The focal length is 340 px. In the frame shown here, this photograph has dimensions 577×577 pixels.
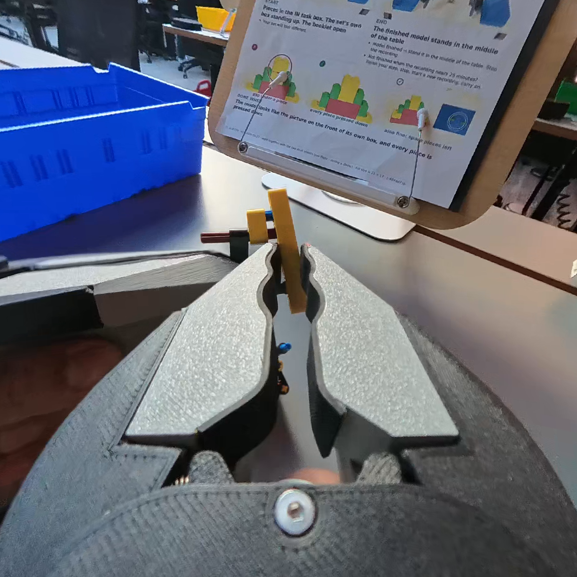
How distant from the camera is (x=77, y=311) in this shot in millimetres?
110

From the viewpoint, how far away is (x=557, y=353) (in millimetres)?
302

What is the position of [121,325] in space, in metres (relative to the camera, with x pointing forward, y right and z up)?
(0.118, -0.058, -0.012)

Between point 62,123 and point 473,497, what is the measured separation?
0.40 meters

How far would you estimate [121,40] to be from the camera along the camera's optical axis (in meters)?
1.31

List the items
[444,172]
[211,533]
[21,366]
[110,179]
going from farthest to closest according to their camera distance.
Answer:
[110,179]
[444,172]
[21,366]
[211,533]

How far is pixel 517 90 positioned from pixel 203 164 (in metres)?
0.40

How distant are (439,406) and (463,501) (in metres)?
0.02

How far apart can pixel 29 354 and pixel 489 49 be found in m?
0.41

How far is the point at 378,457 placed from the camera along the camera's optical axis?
0.06m

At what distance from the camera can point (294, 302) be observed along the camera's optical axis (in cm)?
14.6

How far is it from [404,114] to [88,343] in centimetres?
34.4

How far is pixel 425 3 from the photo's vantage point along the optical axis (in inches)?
12.47

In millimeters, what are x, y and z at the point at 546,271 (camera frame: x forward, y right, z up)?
(400, 310, 22)

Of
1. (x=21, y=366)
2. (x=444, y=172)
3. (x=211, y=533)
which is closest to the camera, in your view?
(x=211, y=533)

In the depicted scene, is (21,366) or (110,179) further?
(110,179)

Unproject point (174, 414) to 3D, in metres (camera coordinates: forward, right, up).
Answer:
(0.069, -0.023, -0.025)

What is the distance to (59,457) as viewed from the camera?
62 mm

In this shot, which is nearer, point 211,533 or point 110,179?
point 211,533

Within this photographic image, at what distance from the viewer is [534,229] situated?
48.0 cm

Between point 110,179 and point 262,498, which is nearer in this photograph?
point 262,498

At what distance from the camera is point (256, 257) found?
0.12 metres

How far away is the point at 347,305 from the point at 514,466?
5.2 cm
